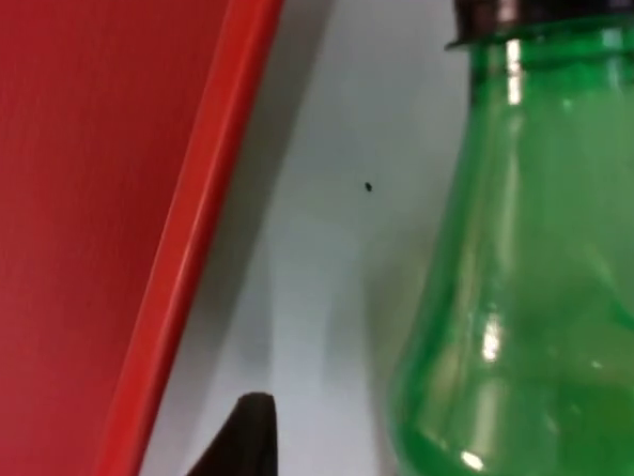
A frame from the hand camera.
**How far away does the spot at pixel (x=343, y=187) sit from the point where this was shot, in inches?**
5.4in

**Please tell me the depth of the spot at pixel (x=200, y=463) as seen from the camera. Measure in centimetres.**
8.7cm

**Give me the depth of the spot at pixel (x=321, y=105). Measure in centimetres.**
13.5cm

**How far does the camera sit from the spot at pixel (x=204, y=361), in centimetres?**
14.2cm

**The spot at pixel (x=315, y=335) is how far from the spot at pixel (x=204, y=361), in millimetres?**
25mm

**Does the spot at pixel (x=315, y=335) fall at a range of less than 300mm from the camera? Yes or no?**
yes

